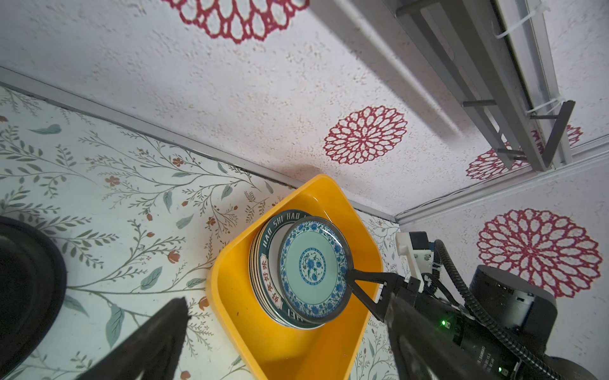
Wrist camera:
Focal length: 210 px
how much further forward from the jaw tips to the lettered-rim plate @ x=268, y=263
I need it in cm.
Looks like 18.5 cm.

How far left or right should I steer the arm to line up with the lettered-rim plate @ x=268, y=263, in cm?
Roughly 2.5 cm to the left for the lettered-rim plate @ x=268, y=263.

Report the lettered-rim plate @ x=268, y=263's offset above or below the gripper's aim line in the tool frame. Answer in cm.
The gripper's vertical error to the lettered-rim plate @ x=268, y=263, expressed in its own frame, is 15.7 cm down.

